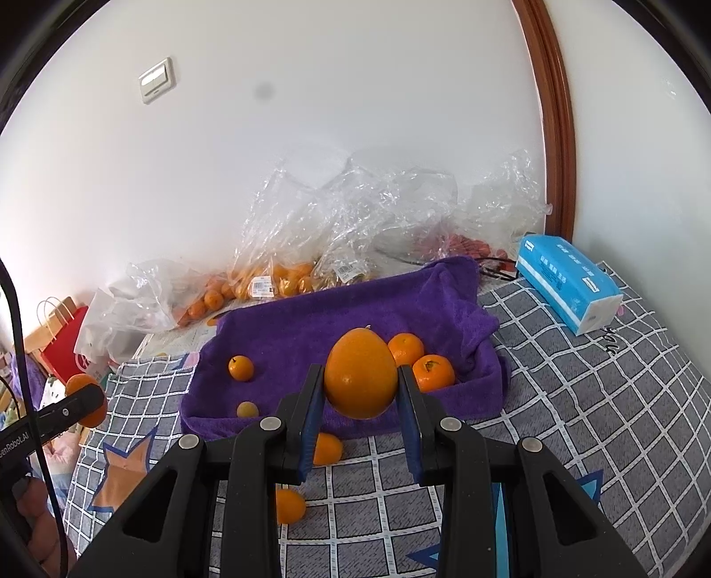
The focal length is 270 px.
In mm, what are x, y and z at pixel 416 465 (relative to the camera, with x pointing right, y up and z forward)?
(16, -47, 68)

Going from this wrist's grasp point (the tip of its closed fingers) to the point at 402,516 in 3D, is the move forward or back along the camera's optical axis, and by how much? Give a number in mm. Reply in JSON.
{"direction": "forward", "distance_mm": 33}

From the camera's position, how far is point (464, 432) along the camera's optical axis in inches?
2.85

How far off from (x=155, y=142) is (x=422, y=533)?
28.75 inches

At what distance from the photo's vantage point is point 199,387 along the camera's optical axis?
0.27 m

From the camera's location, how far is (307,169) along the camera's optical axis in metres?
0.45

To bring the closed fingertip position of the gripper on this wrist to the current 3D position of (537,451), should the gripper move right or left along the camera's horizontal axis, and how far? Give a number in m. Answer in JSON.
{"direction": "right", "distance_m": 0.050}

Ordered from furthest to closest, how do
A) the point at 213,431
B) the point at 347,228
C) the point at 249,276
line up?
the point at 249,276 > the point at 347,228 > the point at 213,431

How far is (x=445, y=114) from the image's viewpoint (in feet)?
1.33

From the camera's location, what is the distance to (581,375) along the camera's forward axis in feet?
0.67

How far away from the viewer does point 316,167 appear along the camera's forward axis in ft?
1.49

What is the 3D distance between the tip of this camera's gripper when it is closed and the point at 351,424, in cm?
11.9

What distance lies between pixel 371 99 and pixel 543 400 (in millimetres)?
511

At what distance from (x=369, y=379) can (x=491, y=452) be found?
0.174 feet

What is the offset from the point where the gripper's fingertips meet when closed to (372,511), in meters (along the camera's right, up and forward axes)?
(0.008, -0.129, 0.043)

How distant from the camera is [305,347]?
0.35m

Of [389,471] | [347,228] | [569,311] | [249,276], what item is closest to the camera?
[389,471]

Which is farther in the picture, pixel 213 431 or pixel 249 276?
pixel 249 276

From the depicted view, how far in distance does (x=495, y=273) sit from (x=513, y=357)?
0.564 feet

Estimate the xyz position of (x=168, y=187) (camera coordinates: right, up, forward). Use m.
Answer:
(-0.406, 0.243, 0.436)

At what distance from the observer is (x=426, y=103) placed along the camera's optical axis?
0.40 m

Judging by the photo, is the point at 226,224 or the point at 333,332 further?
the point at 226,224

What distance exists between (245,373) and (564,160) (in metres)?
0.70

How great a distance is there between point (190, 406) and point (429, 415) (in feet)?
0.90

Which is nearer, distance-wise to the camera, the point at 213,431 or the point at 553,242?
the point at 213,431

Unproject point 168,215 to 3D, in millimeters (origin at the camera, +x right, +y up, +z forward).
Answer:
(-420, 190, 469)

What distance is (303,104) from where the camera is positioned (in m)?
0.39
